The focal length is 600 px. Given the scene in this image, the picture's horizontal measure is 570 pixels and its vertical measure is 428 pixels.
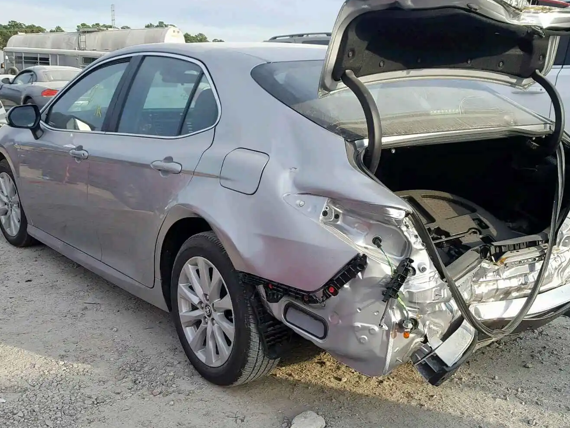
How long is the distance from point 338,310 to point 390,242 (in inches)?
13.4

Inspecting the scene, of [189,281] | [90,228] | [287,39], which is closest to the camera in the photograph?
[189,281]

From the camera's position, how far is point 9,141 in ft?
16.2

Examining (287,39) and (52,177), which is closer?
(52,177)

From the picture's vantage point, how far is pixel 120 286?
3.86m

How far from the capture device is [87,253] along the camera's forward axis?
4060mm

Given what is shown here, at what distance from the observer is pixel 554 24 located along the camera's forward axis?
2.76 m

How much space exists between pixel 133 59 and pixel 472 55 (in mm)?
2096

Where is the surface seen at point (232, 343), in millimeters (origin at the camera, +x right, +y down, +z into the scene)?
(-248, 617, 2875)

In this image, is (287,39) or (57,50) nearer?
(287,39)

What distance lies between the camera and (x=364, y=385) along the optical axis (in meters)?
3.09

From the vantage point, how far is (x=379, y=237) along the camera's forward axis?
236cm

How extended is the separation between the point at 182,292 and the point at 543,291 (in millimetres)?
1837

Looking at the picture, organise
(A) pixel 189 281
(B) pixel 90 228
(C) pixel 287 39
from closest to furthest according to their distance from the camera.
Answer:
(A) pixel 189 281, (B) pixel 90 228, (C) pixel 287 39

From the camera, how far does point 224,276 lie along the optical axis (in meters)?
2.85

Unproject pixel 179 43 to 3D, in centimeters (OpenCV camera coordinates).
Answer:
(-63, -103, 365)

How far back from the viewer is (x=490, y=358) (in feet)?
11.1

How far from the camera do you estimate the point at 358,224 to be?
2378 millimetres

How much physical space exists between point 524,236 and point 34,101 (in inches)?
516

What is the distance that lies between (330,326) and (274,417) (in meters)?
0.69

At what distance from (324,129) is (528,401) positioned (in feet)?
5.54

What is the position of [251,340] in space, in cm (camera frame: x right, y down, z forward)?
(-15, 58, 279)

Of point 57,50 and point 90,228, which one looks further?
point 57,50
